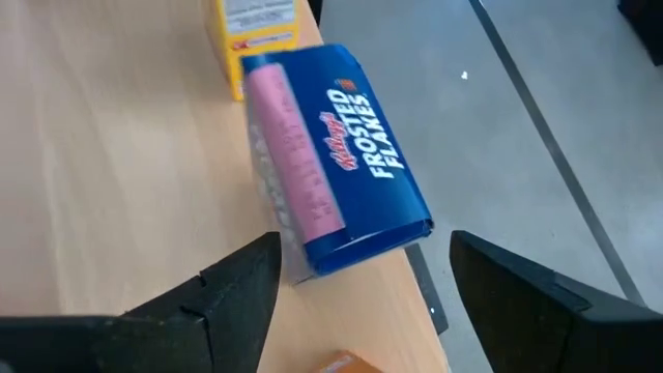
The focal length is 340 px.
How far in front of the tool tip does the yellow box at column 252, row 26 sit along the tool axis, ignoring sideways offset?
Answer:
9.3 centimetres
From the camera's perspective on the wrist, up or down to point at the yellow box at column 252, row 26?
Answer:
Up
Left or right of the gripper: the yellow box at column 252, row 26?
Answer:
Left
